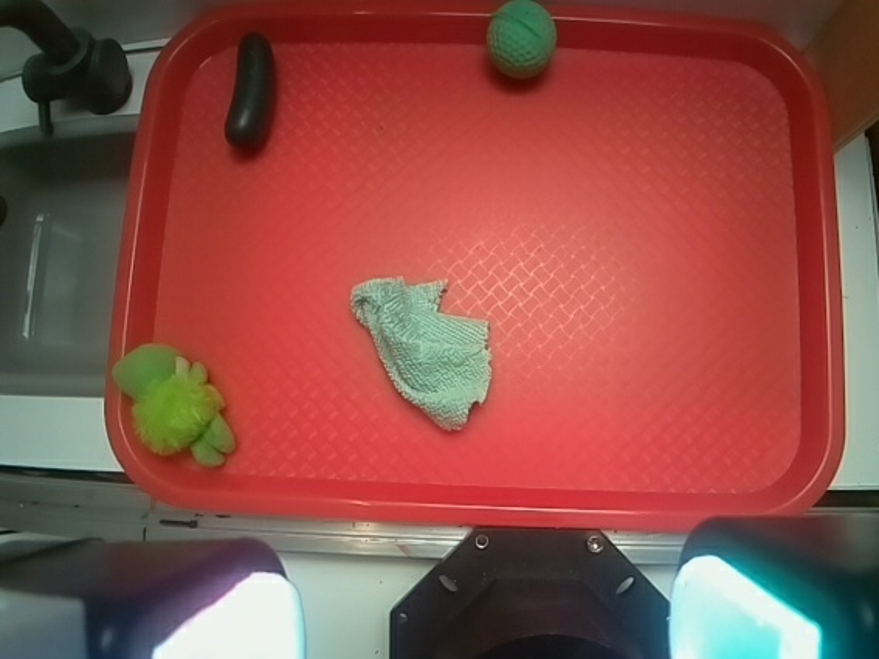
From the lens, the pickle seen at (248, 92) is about 30cm away.
